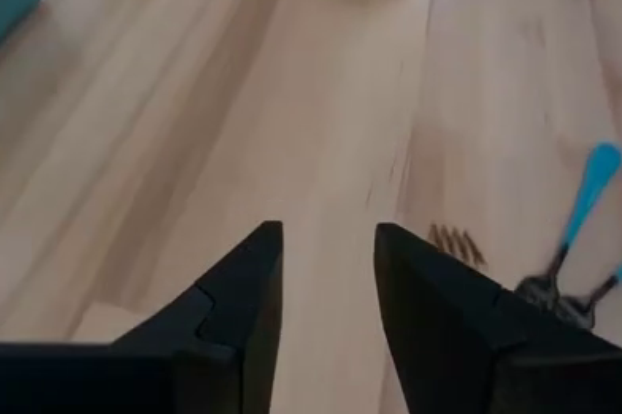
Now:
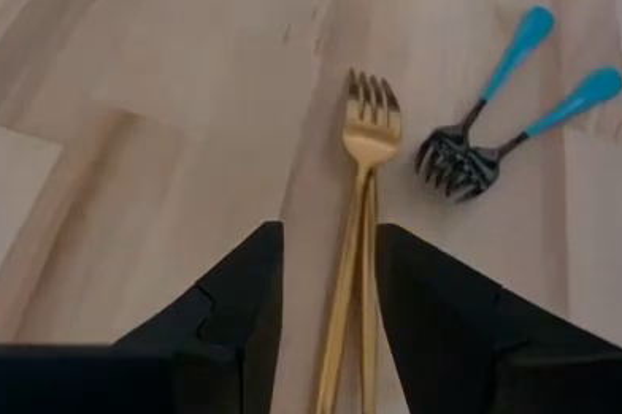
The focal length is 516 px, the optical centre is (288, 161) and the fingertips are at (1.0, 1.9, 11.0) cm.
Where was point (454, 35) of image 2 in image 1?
[525, 181]
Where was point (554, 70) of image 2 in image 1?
out of view
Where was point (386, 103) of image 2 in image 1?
[471, 256]
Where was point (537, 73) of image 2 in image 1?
[614, 212]
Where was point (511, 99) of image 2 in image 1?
[593, 240]
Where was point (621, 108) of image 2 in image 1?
out of view
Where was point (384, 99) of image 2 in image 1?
[469, 251]
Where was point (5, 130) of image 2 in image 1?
[125, 312]
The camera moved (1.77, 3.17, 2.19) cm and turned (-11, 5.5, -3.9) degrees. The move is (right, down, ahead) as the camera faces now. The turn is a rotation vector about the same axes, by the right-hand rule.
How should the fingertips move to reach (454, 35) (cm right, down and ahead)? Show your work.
Same point in image 1: (525, 181)
Lens distortion: small
Without the rotation = (525, 181) rotated by (11, -5.5, 3.9) degrees = (470, 97)
Shift in y = 97 - 35 = 62 px
Pixels from centre = 97 - 161 = -64 px
Depth = (focal length * move down - pixels from centre * move ahead) / shift = (516 * 3.17 - (-64) * 2.19) / 62 = (1635.72 - (-140.16)) / 62 = 1775.88 / 62 = 28.6 cm
Right of the camera = (x - centre x) * depth / focal length = (454 - 288) * 28.6 / 516 = 9.2 cm
Down from the camera = (y - centre y) * depth / focal length = (35 - 161) * 28.6 / 516 = -7.0 cm
Offset = (right, down, depth) - fingertips = (9.2, -7.0, 28.6) - (1.0, 1.9, 11.0) = (8.2, -8.9, 17.6) cm
Is that point where the fingertips would close? no
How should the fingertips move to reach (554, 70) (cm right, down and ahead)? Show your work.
Same point in image 1: out of view, so can't triangulate
Depth ~ 29.9 cm
Right of the camera ~ 15.6 cm
Down from the camera ~ -5.3 cm
Offset = (right, down, depth) - fingertips = (15.6, -5.3, 29.9) - (1.0, 1.9, 11.0) = (14.6, -7.2, 18.9) cm
Is that point where the fingertips would close? no
